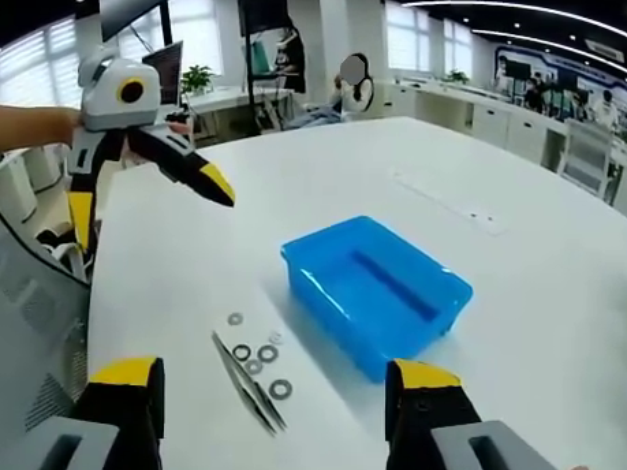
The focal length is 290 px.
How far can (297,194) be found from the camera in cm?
52.2

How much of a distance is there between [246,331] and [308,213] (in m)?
0.239

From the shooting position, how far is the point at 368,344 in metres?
0.210

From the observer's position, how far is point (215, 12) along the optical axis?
3.258m

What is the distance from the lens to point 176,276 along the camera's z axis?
1.093 ft

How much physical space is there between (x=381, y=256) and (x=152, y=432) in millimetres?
297

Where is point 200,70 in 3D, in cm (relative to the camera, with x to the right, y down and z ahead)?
(-129.9, -198.2, 285.3)

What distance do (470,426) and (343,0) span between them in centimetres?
484.0

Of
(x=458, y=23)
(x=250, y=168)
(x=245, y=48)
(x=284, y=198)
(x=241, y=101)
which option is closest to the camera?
(x=284, y=198)

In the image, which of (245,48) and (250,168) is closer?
(250,168)

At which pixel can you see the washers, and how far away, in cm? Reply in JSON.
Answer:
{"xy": [268, 354], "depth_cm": 24.8}

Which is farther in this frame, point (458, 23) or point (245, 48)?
point (458, 23)

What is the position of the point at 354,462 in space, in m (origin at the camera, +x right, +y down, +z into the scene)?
(0.036, 0.167, 0.163)

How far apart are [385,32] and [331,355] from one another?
5.462 metres

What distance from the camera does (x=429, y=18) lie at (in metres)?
4.452

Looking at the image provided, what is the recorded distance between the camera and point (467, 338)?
25.5 centimetres

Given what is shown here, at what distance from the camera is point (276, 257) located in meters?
0.370

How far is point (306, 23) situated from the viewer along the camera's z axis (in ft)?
12.877
